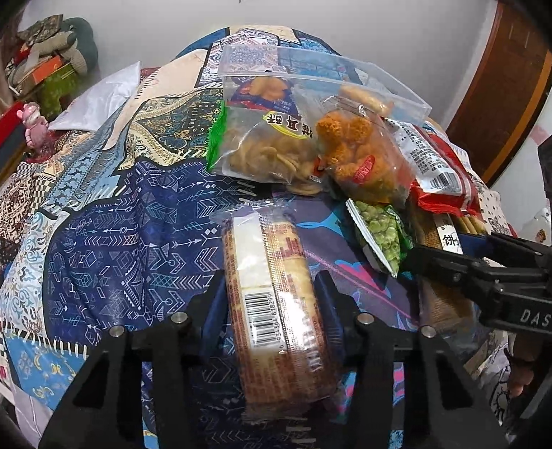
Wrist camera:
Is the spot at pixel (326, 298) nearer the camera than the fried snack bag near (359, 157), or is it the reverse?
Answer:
The spot at pixel (326, 298), it seems.
